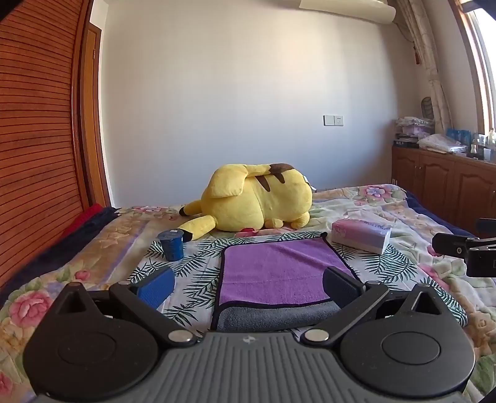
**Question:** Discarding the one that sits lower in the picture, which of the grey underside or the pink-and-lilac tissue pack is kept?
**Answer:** the pink-and-lilac tissue pack

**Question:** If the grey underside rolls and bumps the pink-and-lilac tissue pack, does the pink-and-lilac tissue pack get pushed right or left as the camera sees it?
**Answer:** right

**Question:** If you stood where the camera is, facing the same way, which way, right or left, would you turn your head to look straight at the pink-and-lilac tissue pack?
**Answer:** right

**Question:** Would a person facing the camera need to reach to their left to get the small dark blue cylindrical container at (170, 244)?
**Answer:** no

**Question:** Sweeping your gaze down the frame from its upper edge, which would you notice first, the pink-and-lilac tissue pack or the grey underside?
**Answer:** the pink-and-lilac tissue pack

